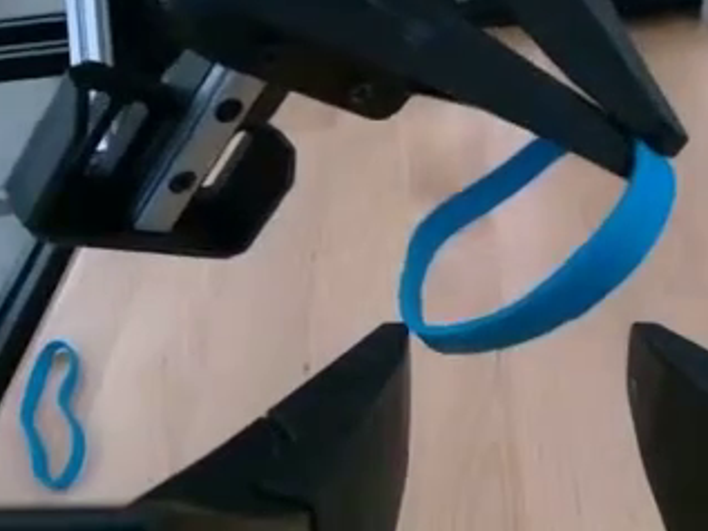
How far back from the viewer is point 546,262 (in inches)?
13.81

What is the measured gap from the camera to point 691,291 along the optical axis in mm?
319

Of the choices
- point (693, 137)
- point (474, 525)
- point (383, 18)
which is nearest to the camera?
point (383, 18)

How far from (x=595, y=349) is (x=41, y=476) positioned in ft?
0.786

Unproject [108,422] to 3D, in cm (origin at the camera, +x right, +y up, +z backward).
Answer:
(-10.6, -6.9, -34.1)

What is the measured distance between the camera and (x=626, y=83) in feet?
0.304

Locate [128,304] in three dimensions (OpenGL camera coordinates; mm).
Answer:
(-113, -19, -393)

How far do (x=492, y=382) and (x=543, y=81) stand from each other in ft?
0.745

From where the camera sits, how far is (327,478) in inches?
2.50

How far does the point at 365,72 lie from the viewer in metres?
0.147

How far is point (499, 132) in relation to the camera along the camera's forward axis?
43.1 centimetres

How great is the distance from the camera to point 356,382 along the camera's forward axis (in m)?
0.084

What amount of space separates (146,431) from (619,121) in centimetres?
28.3

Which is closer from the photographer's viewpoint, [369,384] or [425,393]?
[369,384]

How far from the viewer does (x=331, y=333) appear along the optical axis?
1.146 ft

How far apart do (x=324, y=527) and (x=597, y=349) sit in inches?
10.66

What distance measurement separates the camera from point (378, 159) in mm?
437

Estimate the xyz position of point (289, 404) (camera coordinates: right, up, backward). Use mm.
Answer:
(-6, -15, -78)

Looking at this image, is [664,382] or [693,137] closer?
[664,382]

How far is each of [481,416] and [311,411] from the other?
235 mm

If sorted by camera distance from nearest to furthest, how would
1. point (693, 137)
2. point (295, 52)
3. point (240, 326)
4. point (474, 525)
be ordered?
point (295, 52) → point (474, 525) → point (240, 326) → point (693, 137)

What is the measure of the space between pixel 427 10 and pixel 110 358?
11.82 inches

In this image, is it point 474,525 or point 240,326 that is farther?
point 240,326
